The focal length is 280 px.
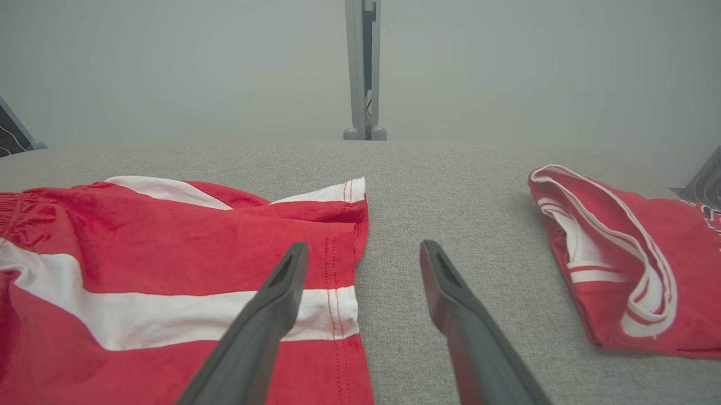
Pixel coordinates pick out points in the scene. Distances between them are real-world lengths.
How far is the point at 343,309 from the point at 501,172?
0.842ft

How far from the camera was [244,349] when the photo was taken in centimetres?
6.3

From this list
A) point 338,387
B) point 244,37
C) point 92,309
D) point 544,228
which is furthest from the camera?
point 244,37

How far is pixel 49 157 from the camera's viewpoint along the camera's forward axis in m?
0.402

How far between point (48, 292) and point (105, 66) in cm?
77.9

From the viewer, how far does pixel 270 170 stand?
1.064 feet

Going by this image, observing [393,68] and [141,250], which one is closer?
[141,250]

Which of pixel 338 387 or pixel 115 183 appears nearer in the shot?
pixel 338 387

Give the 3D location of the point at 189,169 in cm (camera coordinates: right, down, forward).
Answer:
(-20.5, -6.8, 33.2)

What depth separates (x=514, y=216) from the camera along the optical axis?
0.255m

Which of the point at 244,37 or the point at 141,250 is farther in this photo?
the point at 244,37

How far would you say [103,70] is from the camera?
0.656 meters

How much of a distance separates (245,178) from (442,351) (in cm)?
26.1

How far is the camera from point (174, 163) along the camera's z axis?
348 mm

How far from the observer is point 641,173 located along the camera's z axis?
1.102ft

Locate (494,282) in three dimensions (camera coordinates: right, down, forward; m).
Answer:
(0.097, 0.041, 0.201)

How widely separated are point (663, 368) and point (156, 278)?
1.068 ft

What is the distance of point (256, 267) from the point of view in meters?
0.177

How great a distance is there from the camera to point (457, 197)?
27.7 cm

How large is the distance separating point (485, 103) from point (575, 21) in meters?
0.225

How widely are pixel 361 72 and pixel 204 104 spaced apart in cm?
40.7

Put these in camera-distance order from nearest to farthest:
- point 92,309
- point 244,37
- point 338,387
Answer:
point 338,387, point 92,309, point 244,37

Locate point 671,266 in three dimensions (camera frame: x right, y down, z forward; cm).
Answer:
(21.6, 2.9, 18.3)
